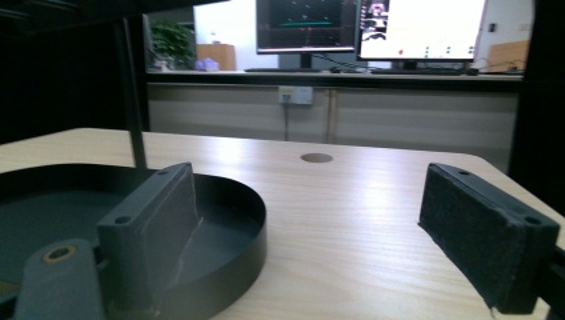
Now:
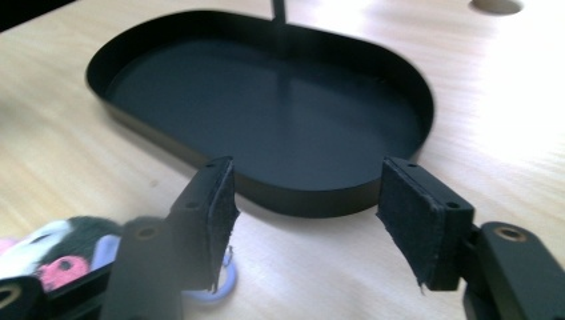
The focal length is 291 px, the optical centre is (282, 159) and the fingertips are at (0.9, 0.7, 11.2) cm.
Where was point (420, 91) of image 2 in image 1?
[259, 206]
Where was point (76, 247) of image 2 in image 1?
out of view
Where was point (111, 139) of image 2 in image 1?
out of view
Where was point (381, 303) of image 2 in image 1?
out of view
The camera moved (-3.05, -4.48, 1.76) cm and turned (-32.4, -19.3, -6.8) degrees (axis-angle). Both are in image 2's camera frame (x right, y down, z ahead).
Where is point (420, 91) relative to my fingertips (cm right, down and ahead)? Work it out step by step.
In image 1: (259, 206)
Lens distortion: small
Corrected for the turn = (259, 206) rotated by (32.4, 19.3, 6.8) degrees = (368, 35)
Disparity in y = 35 - 91 = -56 px
Pixels from centre = 35 - 159 = -124 px
Depth = (focal length × move down - pixels from centre × move ahead) / disparity = (291 × (-4.48) - (-124) × 1.76) / (-56) = (-1303.68 - (-218.24)) / (-56) = -1085.44 / (-56) = 19.4 cm
Right of the camera ≈ 9.3 cm
Down from the camera ≈ -4.6 cm
From the fingertips = (right, down, depth) - fingertips = (9.3, -4.6, 19.4) - (0.9, 0.7, 11.2) = (8.4, -5.3, 8.2) cm
Is that point where the fingertips would close? no
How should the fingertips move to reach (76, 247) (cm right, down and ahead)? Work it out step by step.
In image 1: out of view, so can't triangulate
Depth by eye ≈ 12.4 cm
Right of the camera = (x - centre x) × depth / focal length = (76 - 282) × 12.4 / 291 = -8.8 cm
Down from the camera = (y - centre y) × depth / focal length = (247 - 159) × 12.4 / 291 = 3.7 cm
From the fingertips = (right, down, depth) - fingertips = (-8.8, 3.7, 12.4) - (0.9, 0.7, 11.2) = (-9.7, 3.0, 1.2) cm
Is that point where the fingertips would close? no
